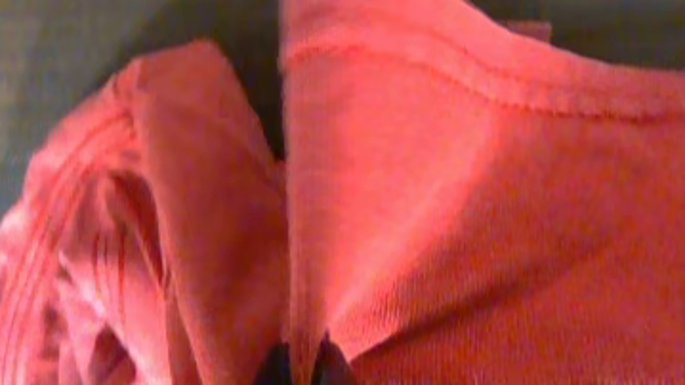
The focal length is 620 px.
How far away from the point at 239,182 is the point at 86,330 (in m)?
0.065

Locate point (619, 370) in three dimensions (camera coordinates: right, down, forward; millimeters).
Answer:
(63, 41, 146)

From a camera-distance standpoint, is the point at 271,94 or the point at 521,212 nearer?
the point at 521,212

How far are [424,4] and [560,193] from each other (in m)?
0.059

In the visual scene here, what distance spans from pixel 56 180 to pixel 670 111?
168 mm

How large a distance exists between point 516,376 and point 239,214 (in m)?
0.074

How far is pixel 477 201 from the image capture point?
0.511 feet

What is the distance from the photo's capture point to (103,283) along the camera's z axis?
16.4 cm

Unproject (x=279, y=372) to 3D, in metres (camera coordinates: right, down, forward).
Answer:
(-0.008, 0.023, 0.082)

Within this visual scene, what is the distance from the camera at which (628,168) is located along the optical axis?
0.162 meters

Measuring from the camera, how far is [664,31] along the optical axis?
16.4 cm

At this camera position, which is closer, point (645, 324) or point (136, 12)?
point (645, 324)

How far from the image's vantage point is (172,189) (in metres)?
0.149

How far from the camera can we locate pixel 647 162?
0.162m

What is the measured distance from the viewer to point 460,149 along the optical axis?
0.508 feet

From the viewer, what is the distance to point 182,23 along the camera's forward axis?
6.86 inches

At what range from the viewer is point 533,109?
0.162 m

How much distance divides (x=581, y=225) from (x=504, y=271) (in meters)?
0.024

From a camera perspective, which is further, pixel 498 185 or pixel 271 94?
pixel 271 94

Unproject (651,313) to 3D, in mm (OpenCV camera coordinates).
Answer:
(74, 29, 154)

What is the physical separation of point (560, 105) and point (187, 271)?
10.2 cm
